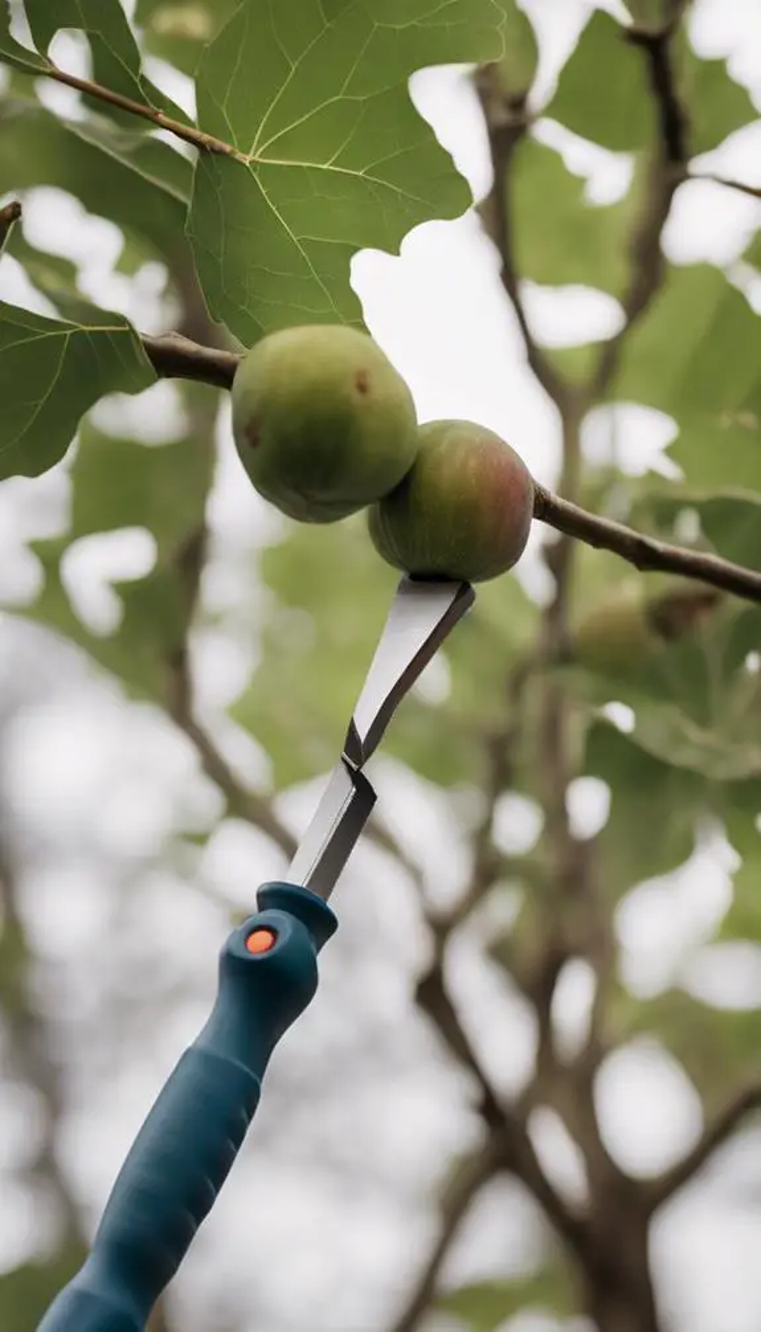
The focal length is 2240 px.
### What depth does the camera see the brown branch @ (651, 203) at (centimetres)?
Roughly 84.5 cm from the viewpoint.

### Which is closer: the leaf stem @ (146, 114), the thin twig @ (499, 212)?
Going with the leaf stem.

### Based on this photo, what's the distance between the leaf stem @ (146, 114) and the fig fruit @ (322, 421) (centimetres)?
Approximately 11.8 cm.

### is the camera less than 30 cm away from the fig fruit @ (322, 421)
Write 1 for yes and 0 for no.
0

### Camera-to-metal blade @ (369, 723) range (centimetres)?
It's 55.5 cm away.

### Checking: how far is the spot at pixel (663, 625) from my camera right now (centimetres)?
85.4 cm, roughly.

